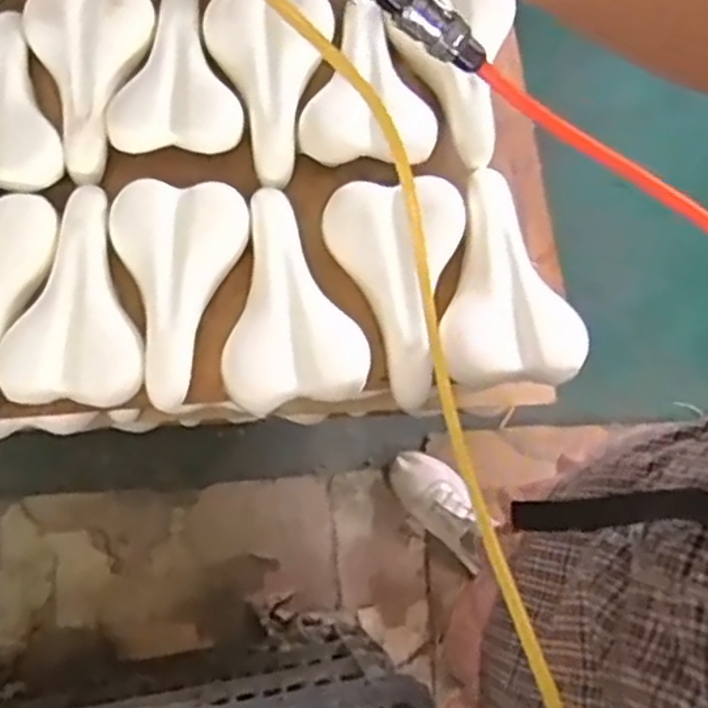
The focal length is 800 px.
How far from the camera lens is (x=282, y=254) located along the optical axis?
0.867 metres

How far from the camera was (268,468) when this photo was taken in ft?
4.213

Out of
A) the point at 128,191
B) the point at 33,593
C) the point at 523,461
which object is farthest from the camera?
the point at 523,461

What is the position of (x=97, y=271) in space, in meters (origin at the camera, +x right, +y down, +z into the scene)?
(-0.287, -0.093, 0.866)

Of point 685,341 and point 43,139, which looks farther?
point 685,341

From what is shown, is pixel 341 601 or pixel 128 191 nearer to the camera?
pixel 128 191

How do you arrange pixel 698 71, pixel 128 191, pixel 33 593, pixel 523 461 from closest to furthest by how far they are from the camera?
pixel 698 71
pixel 128 191
pixel 33 593
pixel 523 461

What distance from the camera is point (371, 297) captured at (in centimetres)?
92.8

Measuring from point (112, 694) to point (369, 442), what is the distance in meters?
0.497

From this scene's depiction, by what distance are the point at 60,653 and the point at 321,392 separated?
60.2cm

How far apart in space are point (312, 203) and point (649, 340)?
647 millimetres

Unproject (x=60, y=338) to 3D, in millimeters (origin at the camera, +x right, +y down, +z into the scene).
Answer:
(-317, -16, 843)

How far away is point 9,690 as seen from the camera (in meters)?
1.126

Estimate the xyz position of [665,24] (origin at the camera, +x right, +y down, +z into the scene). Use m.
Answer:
(0.130, -0.140, 0.340)

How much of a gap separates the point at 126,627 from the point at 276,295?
61.7 cm

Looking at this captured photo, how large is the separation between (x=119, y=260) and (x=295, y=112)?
0.266m

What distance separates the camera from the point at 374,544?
1.249 metres

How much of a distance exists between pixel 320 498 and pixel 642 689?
2.497 feet

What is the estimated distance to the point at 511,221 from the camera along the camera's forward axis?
949 millimetres

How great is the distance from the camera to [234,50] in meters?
0.909

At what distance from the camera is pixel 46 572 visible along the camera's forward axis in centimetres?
117.8

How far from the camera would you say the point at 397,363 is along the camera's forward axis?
0.923 metres

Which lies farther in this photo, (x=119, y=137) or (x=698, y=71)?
(x=119, y=137)
